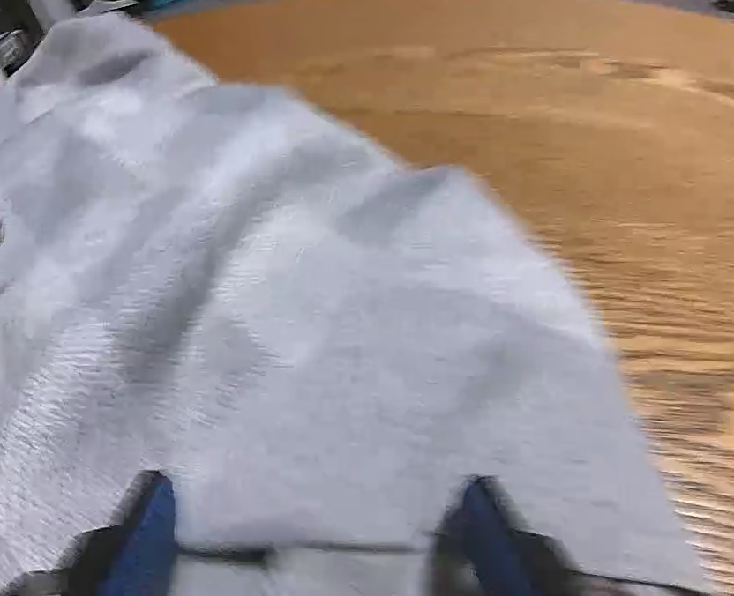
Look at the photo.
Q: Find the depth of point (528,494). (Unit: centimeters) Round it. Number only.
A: 12
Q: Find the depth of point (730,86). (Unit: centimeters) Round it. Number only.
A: 25
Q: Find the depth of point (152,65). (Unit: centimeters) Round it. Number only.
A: 26
